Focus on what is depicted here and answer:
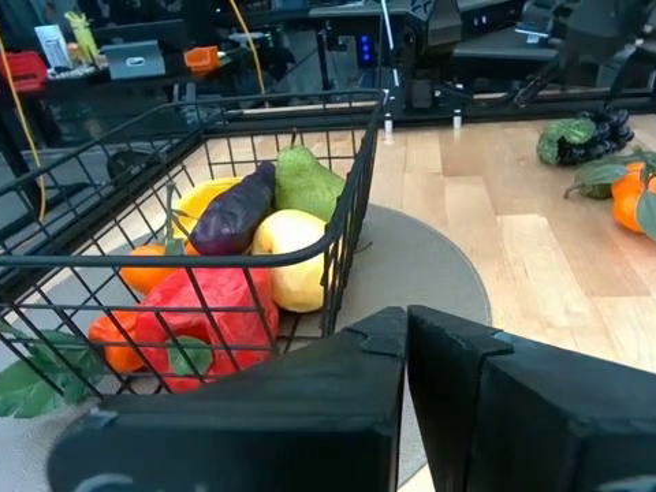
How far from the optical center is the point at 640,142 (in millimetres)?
553

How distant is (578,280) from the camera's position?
0.333 meters

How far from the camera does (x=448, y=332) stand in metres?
0.076

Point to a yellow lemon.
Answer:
(290,249)

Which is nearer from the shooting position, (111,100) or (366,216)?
(366,216)

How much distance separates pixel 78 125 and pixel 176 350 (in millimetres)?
2680

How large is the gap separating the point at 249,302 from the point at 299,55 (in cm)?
269.2

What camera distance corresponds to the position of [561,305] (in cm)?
31.2

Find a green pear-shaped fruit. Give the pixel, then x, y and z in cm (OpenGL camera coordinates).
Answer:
(310, 183), at (-1.3, 5.2, -37.3)

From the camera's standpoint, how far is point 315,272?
0.311 metres

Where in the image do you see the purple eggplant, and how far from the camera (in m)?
(238, 209), 0.321 m

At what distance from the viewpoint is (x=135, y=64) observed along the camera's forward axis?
6.752 feet

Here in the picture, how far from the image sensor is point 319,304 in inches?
12.63

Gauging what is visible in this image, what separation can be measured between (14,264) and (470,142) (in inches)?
21.80

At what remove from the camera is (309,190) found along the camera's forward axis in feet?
1.216

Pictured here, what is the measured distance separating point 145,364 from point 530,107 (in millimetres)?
666

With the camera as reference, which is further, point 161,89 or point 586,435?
point 161,89

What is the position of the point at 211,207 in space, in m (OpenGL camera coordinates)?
(-0.083, 0.028, -0.326)

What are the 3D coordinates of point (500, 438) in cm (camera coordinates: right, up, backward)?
(2.4, -2.6, -5.8)

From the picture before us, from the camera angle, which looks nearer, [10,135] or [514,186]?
[514,186]

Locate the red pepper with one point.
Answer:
[205,304]
